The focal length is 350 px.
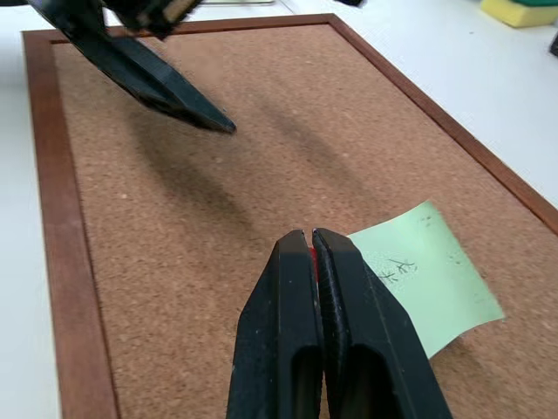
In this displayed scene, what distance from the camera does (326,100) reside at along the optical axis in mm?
264

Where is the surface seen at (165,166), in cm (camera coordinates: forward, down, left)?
(19.8, -2.6, 6.3)

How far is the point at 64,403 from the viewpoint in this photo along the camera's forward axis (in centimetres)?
12.1

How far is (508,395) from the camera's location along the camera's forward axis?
147 millimetres

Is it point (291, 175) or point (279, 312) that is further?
point (291, 175)

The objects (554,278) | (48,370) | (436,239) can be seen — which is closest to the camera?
(48,370)

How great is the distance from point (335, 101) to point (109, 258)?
0.195m

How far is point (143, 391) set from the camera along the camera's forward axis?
5.05 inches

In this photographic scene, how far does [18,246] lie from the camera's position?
159 millimetres

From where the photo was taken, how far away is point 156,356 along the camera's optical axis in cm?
13.6

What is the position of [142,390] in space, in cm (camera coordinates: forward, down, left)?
(12.8, 6.8, 5.0)

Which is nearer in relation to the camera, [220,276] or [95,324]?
[95,324]

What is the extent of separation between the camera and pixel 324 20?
35.2cm

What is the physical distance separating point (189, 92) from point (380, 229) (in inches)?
4.91

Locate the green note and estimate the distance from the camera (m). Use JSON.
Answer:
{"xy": [425, 276], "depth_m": 0.143}

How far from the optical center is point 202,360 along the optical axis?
0.138 metres

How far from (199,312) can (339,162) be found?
12.9cm

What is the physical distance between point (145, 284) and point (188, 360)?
0.040m
